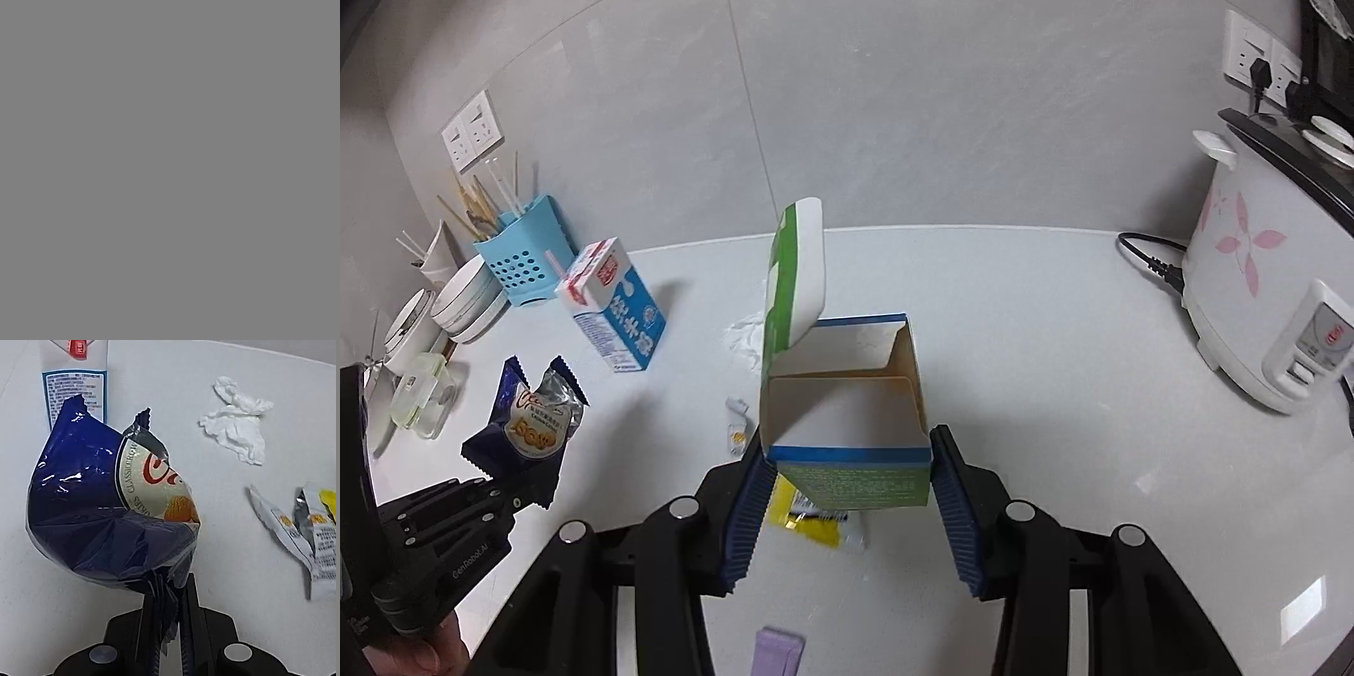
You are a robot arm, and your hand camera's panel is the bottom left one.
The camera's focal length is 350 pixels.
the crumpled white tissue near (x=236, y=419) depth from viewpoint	11 inches
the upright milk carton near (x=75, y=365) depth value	8 inches
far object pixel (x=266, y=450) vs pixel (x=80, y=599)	pixel (x=266, y=450)
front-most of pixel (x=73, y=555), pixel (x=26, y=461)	pixel (x=73, y=555)
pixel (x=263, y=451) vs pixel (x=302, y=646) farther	pixel (x=263, y=451)
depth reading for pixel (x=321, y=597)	9 inches
